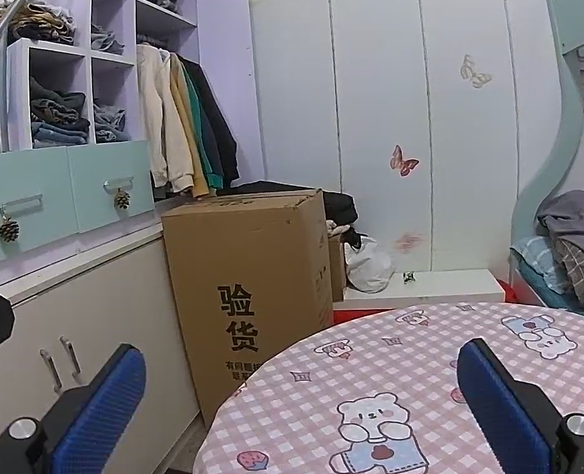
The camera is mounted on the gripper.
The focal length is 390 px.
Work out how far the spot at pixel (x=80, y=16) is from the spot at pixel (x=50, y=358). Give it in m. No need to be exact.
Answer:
0.97 m
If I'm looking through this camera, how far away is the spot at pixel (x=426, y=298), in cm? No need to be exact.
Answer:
142 cm
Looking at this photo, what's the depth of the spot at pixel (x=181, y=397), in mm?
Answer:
1237 mm
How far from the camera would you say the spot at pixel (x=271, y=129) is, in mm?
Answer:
1723 mm
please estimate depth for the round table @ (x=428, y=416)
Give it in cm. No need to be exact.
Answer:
35 cm
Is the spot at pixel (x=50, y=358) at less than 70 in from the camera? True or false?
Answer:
true
